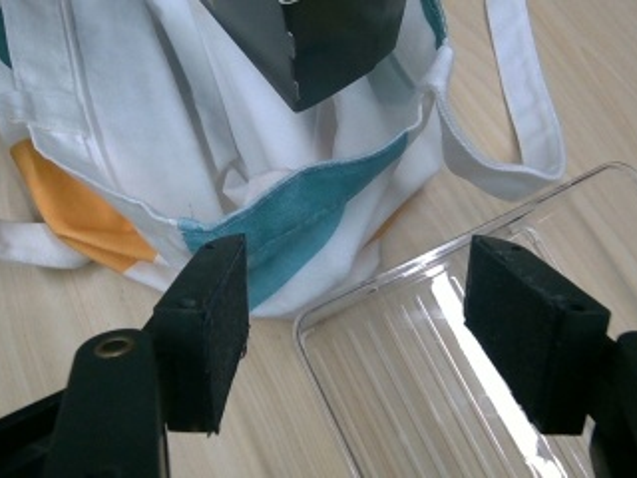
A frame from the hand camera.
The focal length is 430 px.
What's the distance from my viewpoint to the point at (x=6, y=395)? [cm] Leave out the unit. 20.8
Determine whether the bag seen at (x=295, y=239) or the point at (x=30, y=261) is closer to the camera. bag seen at (x=295, y=239)
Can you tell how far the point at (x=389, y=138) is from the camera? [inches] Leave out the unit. 8.4
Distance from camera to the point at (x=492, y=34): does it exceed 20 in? No
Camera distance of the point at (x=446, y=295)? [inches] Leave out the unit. 9.2
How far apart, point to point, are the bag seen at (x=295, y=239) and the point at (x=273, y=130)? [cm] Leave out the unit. 10.8
